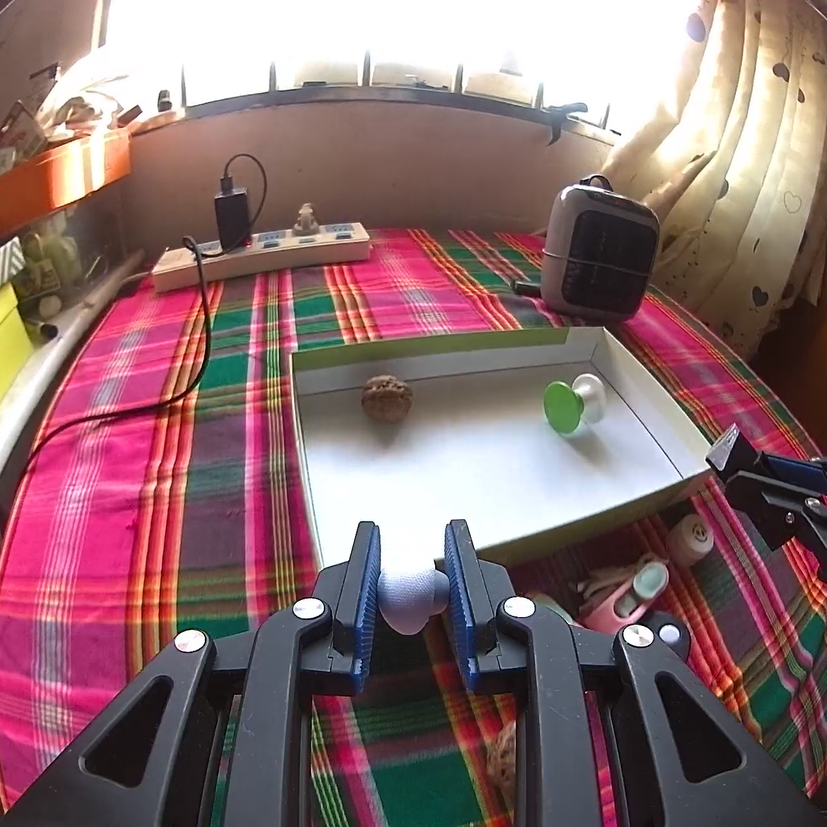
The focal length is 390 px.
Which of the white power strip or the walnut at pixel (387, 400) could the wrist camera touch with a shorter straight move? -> the walnut
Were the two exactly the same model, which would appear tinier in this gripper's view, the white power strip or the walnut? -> the white power strip
